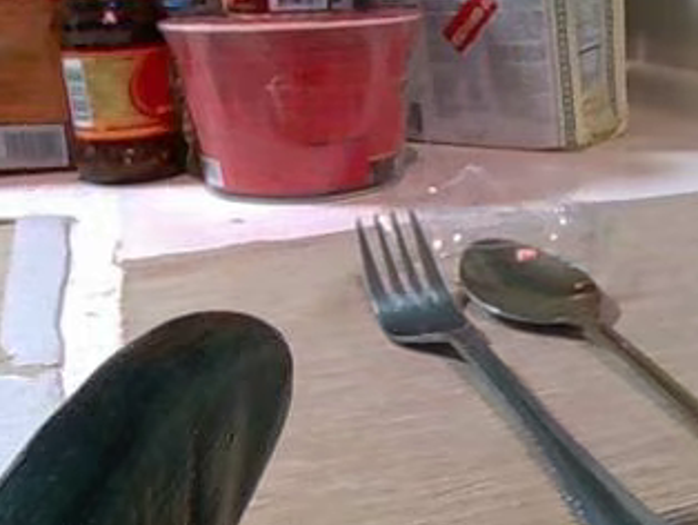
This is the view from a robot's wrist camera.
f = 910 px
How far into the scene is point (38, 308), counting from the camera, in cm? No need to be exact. 32 centimeters.
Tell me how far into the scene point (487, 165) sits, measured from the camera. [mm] 508 millimeters.
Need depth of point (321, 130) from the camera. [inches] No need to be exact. 17 inches.
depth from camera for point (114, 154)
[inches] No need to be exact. 20 inches.
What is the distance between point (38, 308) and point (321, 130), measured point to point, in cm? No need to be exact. 17 centimeters.
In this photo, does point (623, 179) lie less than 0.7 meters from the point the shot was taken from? Yep.
